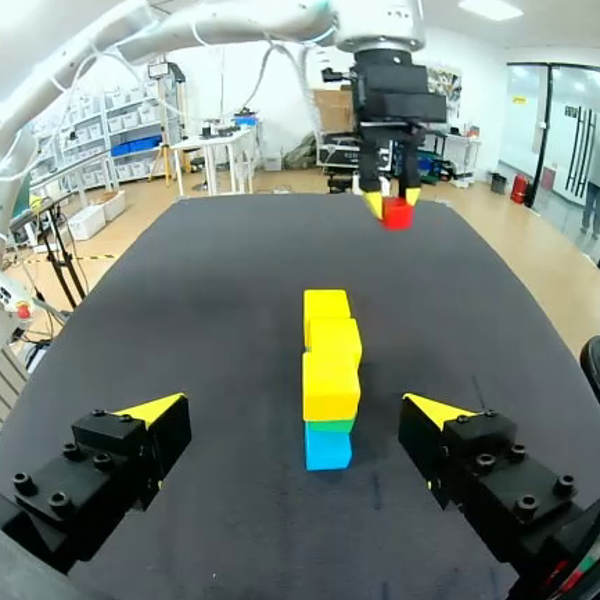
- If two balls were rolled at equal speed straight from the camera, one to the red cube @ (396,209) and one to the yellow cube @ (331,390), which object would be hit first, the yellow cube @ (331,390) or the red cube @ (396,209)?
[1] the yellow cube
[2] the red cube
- [1]
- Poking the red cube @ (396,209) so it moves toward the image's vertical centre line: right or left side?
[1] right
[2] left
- [1]
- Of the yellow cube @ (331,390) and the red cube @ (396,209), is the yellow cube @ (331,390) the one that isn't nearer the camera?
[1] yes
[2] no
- [2]
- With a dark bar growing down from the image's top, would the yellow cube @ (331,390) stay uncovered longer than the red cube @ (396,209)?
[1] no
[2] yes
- [2]
